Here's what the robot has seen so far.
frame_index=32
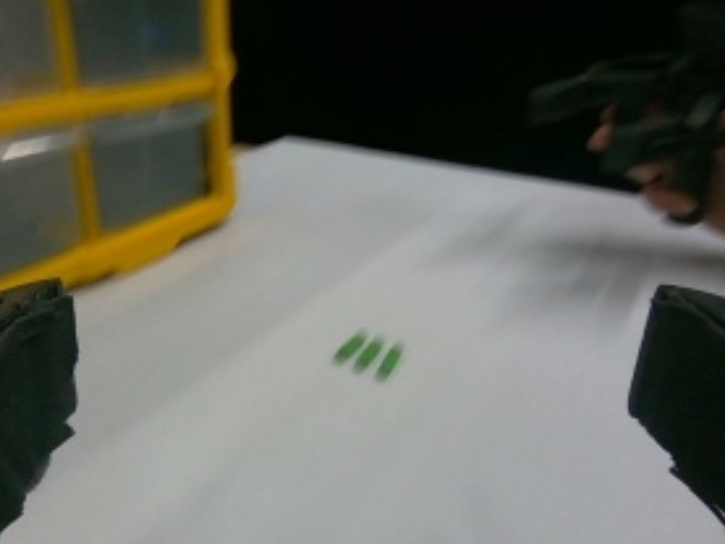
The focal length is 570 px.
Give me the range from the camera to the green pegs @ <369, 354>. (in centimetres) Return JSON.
{"estimate_cm": 31.2}
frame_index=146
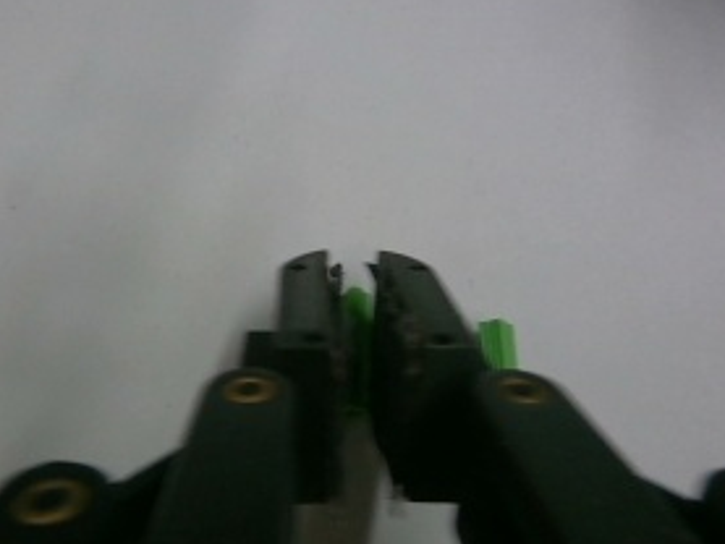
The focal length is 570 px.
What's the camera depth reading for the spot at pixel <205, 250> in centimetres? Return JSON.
{"estimate_cm": 11.5}
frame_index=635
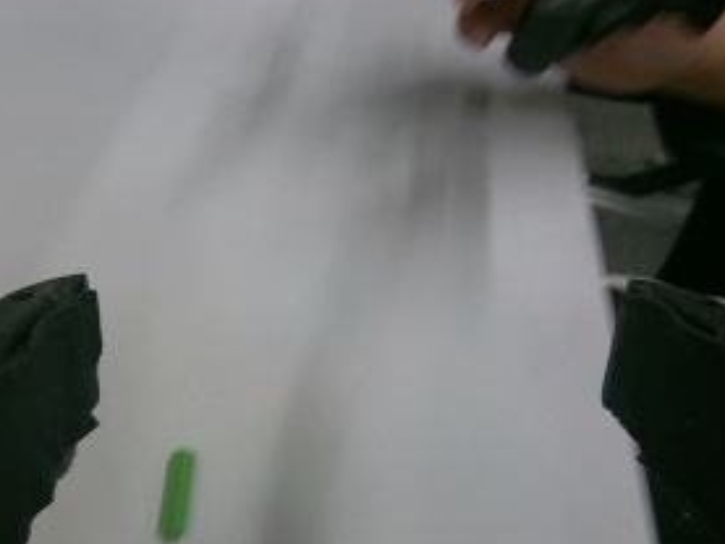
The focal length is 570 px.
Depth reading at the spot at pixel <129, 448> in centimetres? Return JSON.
{"estimate_cm": 16.7}
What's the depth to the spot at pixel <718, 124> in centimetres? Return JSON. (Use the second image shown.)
{"estimate_cm": 15.9}
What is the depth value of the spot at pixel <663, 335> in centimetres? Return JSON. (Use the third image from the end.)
{"estimate_cm": 8.9}
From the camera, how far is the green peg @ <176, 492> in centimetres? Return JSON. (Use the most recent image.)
{"estimate_cm": 16.0}
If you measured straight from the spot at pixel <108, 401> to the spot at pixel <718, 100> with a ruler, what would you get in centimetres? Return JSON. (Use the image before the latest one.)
{"estimate_cm": 17.0}
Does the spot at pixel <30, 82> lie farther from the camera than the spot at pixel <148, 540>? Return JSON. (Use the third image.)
{"estimate": true}
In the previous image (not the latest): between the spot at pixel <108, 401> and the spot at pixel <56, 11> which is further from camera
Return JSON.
{"estimate": "spot at pixel <56, 11>"}
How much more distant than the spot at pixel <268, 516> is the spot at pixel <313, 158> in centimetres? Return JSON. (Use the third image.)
{"estimate_cm": 9.9}
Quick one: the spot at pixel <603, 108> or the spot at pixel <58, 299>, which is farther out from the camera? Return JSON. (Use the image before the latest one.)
{"estimate": "spot at pixel <603, 108>"}
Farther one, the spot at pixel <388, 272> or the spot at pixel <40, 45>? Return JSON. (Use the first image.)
{"estimate": "spot at pixel <388, 272>"}
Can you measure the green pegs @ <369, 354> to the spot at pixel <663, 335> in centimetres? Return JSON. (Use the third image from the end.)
{"estimate_cm": 22.9}
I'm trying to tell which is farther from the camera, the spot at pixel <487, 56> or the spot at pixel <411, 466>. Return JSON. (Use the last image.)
{"estimate": "spot at pixel <487, 56>"}
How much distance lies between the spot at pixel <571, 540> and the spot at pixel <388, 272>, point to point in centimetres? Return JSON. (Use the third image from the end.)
{"estimate_cm": 22.0}
